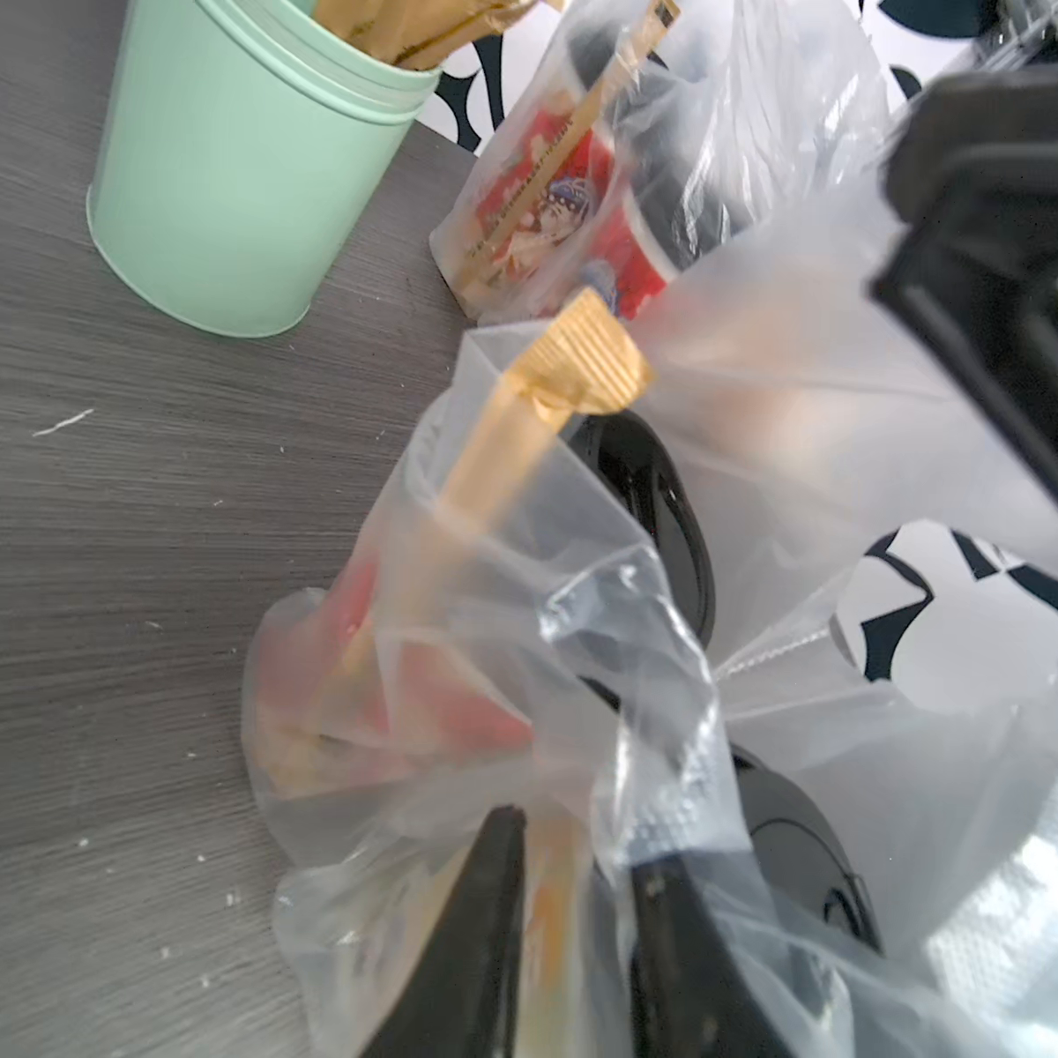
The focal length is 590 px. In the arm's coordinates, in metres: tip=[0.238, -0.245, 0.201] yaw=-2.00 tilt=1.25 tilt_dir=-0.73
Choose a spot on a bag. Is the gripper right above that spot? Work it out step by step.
Bag: pixel (680, 122)
Spot straight below the gripper: (213, 929)
Gap right in the image ≈ 0.049 m
Gap up in the image ≈ 0.297 m
Image right, in the arm's axes = (cos(yaw), sin(yaw)) = (cos(-2.00), sin(-2.00)) = (-0.416, -0.909)
Image up, in the arm's axes = (-sin(yaw), cos(yaw)) = (0.909, -0.416)
Move = gap right * image right + gap up * image up = 0.049 * (-0.416, -0.909) + 0.297 * (0.909, -0.416) = (0.250, -0.168) m
Target = tip + move = (0.238, -0.245) + (0.250, -0.168) = (0.488, -0.413) m
Length of the move = sqrt(0.250^2 + (-0.168)^2) = 0.301 m
Lined up (within 0.02 m)? 0.301 >= 0.02, so no
